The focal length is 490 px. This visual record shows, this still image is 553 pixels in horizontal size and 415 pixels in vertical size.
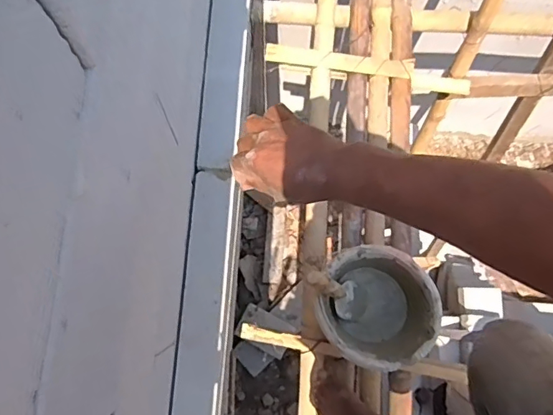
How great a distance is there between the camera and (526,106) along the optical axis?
1761mm

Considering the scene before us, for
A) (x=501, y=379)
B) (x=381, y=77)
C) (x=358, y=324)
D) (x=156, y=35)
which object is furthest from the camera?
(x=381, y=77)

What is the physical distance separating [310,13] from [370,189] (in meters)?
1.188

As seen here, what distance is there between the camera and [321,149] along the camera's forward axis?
44.1 centimetres

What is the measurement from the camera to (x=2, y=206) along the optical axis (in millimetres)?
214

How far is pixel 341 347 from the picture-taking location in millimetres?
1056

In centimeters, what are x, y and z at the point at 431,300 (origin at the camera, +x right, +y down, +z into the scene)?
(33.2, 19.7, 107.6)

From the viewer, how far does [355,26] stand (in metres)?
1.376

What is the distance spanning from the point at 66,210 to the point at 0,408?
0.365 ft

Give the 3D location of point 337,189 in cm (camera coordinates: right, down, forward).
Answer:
(5.4, -1.6, 43.2)

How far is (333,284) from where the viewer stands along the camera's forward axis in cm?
106.2

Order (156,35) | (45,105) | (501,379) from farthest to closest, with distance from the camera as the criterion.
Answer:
(501,379) > (156,35) > (45,105)

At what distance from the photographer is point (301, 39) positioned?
2.362m

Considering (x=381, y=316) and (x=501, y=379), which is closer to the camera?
(x=501, y=379)

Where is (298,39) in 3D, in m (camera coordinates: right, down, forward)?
(0.107, -0.816, 2.359)

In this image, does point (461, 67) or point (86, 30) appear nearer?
point (86, 30)

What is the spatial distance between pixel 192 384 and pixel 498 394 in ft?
1.601

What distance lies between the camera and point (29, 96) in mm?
233

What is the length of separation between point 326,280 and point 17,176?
86.0 centimetres

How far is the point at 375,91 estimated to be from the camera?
1364mm

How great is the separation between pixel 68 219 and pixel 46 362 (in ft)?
0.277

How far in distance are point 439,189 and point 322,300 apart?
2.428ft
